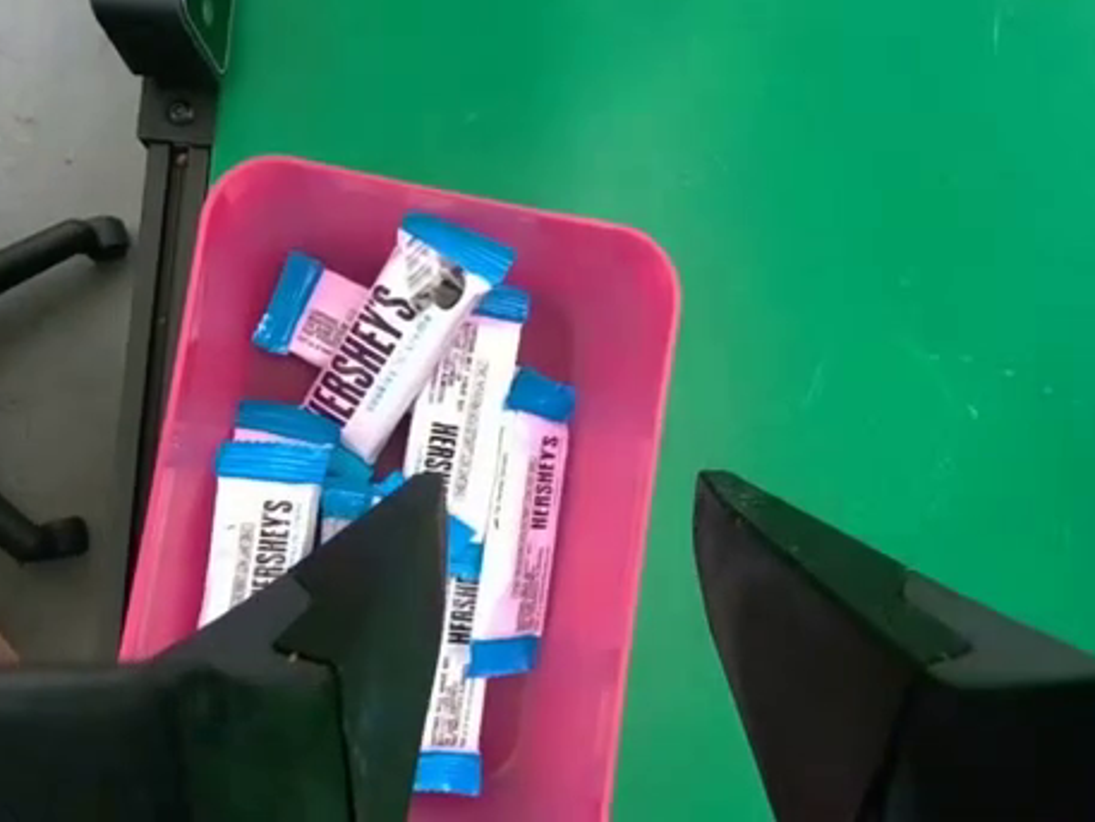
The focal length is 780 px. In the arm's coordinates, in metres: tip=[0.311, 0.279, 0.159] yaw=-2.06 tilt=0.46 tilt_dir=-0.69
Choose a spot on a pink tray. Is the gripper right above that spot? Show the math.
Pink tray: at (643, 415)
Where the gripper would land: (488, 480)
Error right in the image ≈ 0.041 m
Error up in the image ≈ 0.019 m
Image right, in the arm's axes = (cos(yaw), sin(yaw)) = (cos(-2.06), sin(-2.06)) = (-0.470, -0.883)
Image up, in the arm's axes = (-sin(yaw), cos(yaw)) = (0.883, -0.470)
Move = error right × image right + error up × image up = 0.041 × (-0.470, -0.883) + 0.019 × (0.883, -0.470) = (-0.002, -0.045) m
Target = tip + move = (0.311, 0.279) + (-0.002, -0.045) = (0.309, 0.234) m
Distance to move = √((-0.002)² + (-0.045)²) = 0.045 m
Lined up (within 0.02 m)? 0.045 ≥ 0.02, so no
